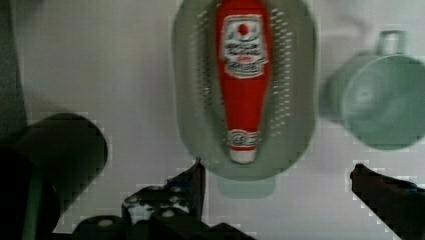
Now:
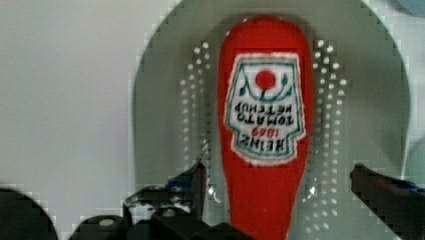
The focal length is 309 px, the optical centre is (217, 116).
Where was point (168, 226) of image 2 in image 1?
on the gripper
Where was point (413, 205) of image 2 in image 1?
on the gripper
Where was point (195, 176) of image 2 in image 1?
on the gripper
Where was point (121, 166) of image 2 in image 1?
hidden
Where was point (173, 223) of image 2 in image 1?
on the gripper
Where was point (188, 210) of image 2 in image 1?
on the gripper
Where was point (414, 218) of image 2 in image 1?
on the gripper
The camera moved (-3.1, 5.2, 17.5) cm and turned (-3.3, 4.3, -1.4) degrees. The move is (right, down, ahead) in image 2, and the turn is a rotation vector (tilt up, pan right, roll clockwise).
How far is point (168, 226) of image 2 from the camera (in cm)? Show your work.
In image 1: it moves with the camera, so can't triangulate
Depth by eye ≈ 9.5 cm
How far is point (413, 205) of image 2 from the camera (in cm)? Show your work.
In image 1: it moves with the camera, so can't triangulate
Depth by eye ≈ 11.9 cm
